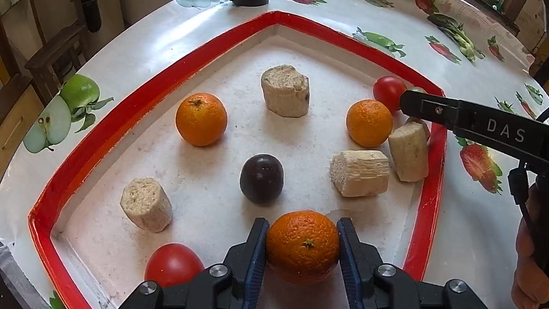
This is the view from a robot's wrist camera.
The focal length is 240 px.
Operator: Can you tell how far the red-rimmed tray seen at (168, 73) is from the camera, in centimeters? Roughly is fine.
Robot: 15 cm from the camera.
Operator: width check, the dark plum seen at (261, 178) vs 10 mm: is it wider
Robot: Yep.
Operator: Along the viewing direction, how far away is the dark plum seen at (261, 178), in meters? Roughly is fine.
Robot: The dark plum seen at (261, 178) sits about 0.12 m away.
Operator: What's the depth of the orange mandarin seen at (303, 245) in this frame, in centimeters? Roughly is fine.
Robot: It's roughly 10 cm from the lens.
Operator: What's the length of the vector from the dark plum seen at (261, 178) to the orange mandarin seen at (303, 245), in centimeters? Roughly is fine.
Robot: Looks like 4 cm.
